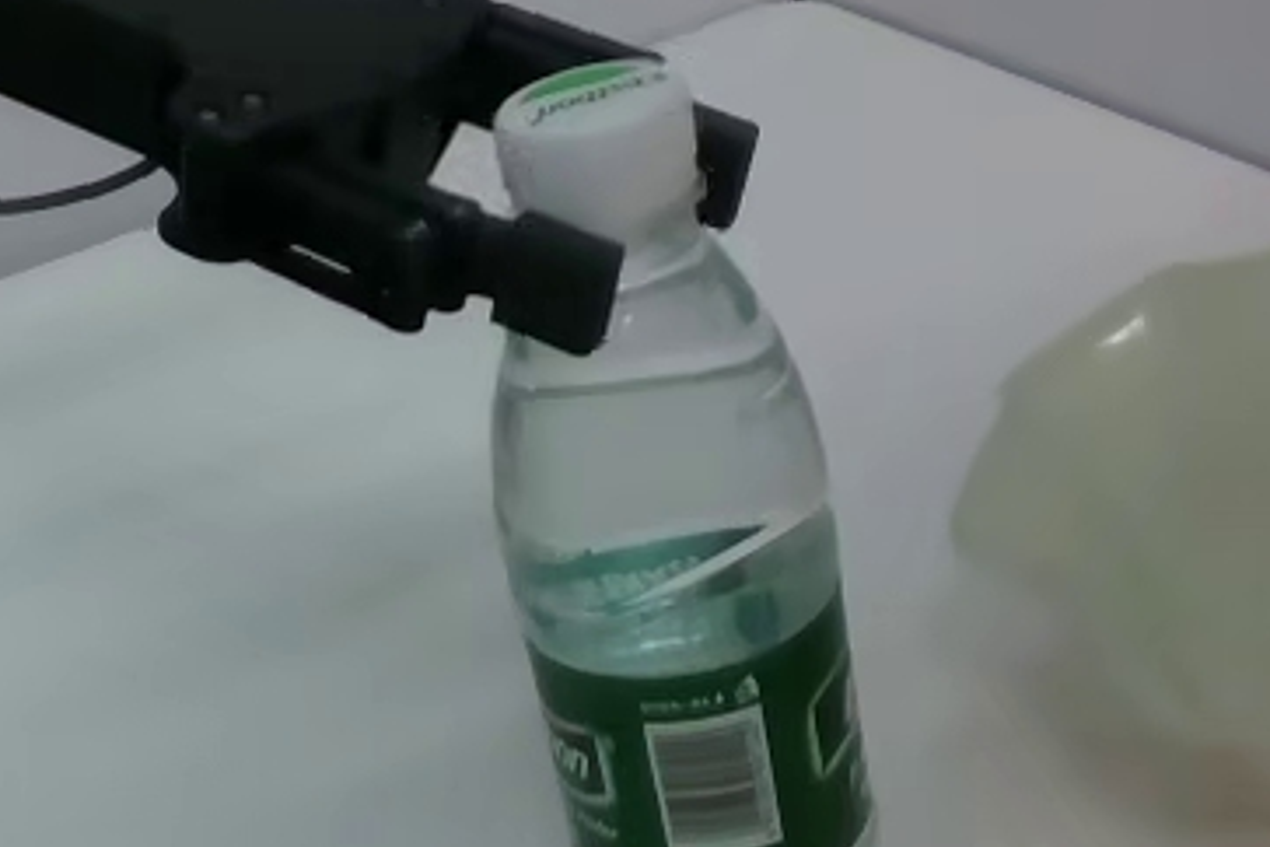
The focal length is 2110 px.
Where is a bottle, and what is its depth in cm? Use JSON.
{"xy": [690, 656], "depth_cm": 37.4}
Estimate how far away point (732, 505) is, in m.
0.36
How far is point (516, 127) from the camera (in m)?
0.34
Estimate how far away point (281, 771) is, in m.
0.52
